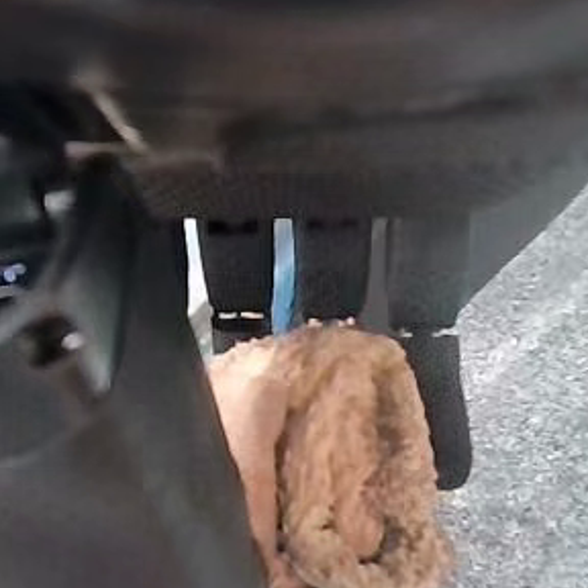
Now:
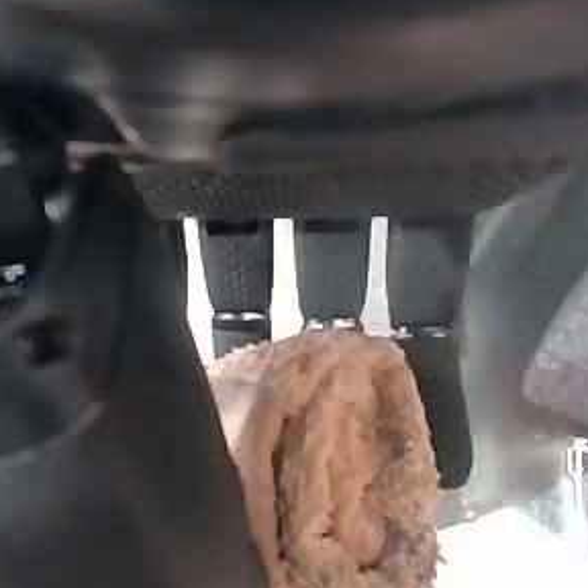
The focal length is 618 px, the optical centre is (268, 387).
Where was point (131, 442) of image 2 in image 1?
on the gripper
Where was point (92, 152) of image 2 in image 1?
on the gripper
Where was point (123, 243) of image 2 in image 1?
on the gripper
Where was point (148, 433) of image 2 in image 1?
on the gripper
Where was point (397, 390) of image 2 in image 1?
moved
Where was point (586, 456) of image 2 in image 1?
out of view
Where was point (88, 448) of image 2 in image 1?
on the gripper
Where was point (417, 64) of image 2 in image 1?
on the gripper
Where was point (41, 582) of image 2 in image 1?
on the gripper
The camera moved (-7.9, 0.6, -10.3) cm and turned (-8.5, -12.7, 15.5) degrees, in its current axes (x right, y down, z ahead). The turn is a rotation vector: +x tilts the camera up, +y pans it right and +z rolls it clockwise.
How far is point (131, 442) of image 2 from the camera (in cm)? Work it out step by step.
In image 1: it moves with the camera, so can't triangulate
Estimated depth ≈ 6.8 cm
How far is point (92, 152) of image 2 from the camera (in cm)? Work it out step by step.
In image 1: it moves with the camera, so can't triangulate
Estimated depth ≈ 6.1 cm
